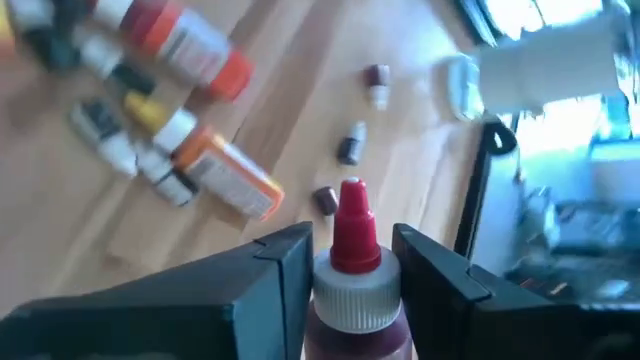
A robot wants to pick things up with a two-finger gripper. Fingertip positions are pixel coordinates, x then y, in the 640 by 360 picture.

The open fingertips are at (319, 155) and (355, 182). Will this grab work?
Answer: No

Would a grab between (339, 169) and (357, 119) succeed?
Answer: Yes

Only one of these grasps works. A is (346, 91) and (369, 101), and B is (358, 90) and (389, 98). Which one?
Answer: B

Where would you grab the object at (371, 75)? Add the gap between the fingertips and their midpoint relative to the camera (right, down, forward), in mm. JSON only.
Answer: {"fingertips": [[356, 59], [388, 104]], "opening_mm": 67, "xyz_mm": [53, -111, 367]}

